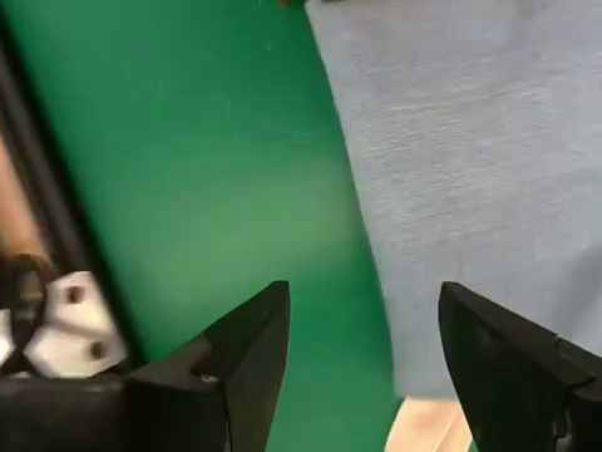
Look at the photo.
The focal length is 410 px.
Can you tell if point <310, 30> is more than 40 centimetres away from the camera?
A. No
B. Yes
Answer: A. No
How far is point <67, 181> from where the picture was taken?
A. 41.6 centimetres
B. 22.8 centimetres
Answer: B. 22.8 centimetres
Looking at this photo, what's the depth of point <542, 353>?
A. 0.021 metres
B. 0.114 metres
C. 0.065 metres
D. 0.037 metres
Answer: C. 0.065 metres
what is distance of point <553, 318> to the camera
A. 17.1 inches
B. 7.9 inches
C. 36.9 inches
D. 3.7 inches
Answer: B. 7.9 inches
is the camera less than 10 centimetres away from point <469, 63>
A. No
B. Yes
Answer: A. No
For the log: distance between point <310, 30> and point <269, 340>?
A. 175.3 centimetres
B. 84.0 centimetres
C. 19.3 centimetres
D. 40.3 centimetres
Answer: C. 19.3 centimetres
